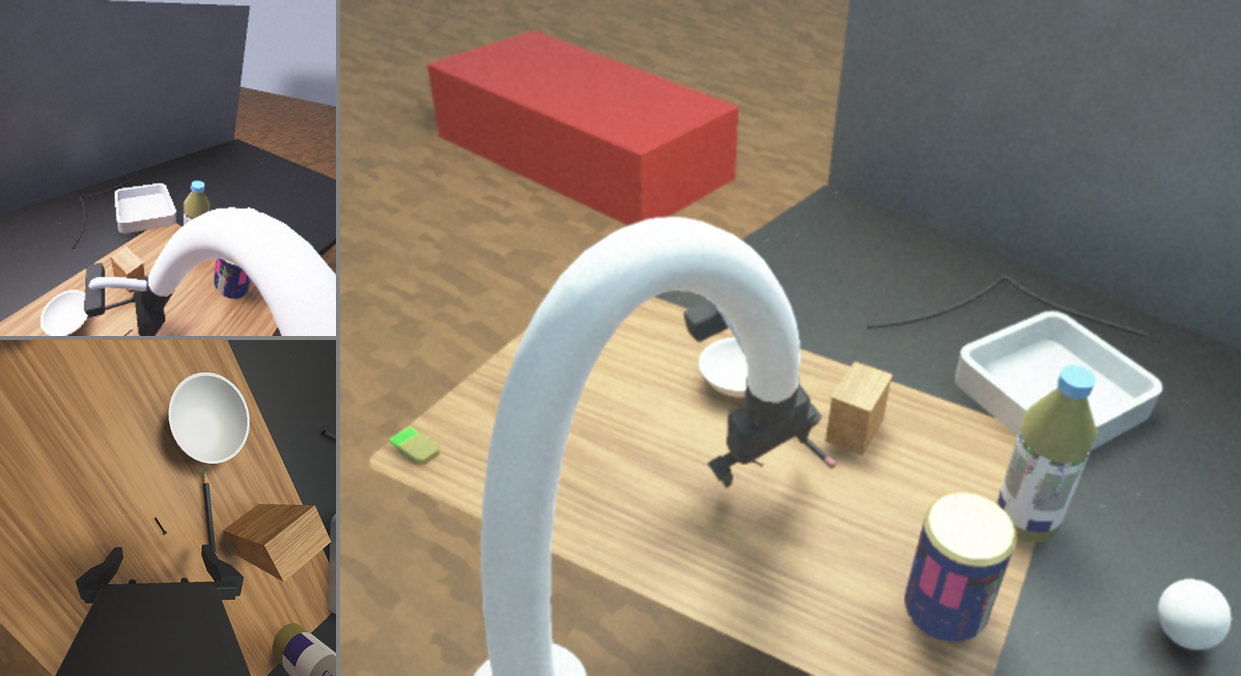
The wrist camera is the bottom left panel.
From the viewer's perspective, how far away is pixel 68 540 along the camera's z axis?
0.481 ft

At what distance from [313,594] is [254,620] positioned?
109 millimetres

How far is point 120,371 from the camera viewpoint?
0.485ft

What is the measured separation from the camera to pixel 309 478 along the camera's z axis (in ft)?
0.670

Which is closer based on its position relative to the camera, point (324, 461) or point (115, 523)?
point (115, 523)

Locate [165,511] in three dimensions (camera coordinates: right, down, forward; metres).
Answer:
(-0.002, 0.005, 0.165)

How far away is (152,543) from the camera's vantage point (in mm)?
164

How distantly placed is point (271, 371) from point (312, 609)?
0.353 meters

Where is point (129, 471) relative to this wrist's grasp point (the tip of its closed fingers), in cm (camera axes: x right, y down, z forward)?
(-3.7, -8.5, 1.5)

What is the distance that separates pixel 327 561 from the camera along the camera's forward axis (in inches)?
8.62

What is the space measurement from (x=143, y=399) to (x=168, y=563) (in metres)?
0.190

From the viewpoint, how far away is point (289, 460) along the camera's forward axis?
0.641ft

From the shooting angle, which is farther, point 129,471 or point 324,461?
point 324,461

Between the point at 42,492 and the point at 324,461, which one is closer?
the point at 42,492

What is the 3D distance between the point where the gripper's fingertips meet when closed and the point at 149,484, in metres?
0.075

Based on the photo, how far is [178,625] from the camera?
6.3 cm

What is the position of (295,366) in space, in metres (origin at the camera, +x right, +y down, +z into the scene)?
(0.174, -0.194, 0.190)

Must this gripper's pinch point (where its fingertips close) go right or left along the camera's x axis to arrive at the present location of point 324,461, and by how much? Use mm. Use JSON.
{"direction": "right", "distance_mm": 241}

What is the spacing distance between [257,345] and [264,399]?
0.066m

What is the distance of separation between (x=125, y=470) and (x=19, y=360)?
0.447ft

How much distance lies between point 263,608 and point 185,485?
0.210 meters

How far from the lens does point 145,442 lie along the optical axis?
6.16 inches

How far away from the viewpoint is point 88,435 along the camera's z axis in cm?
14.5

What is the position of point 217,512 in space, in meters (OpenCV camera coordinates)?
(0.064, 0.006, 0.178)
